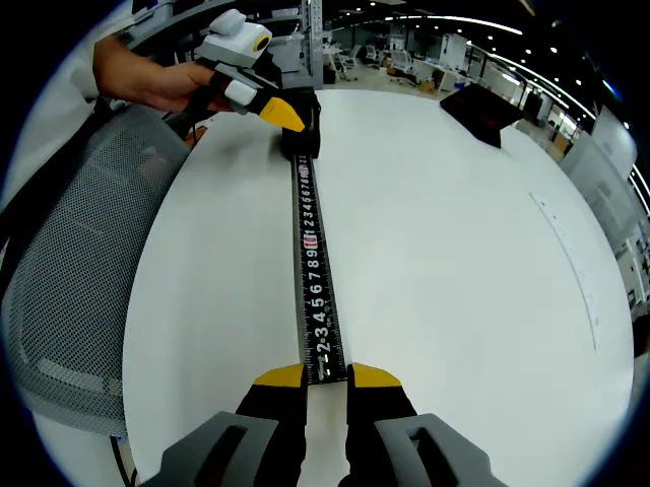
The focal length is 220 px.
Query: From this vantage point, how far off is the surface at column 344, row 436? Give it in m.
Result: 0.103 m
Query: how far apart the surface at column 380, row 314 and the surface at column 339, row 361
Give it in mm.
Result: 47 mm
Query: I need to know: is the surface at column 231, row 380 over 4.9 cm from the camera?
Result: yes
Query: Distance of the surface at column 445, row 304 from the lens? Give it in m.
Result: 0.150 m
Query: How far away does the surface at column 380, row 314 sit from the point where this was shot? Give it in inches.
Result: 5.8 in
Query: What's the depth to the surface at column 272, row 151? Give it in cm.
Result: 26.3 cm
